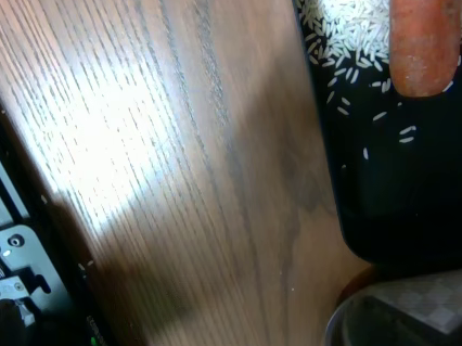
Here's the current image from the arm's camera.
From the viewpoint of this photo, the orange carrot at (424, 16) is 156mm away.
The Euclidean distance from the gripper fingertips to the black tray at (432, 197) is 188mm.
In the wrist camera image, the vertical offset of the orange carrot from the gripper's pointing line is 74mm up.
The left/right displacement of the orange carrot relative to the tool tip is 109mm to the right.
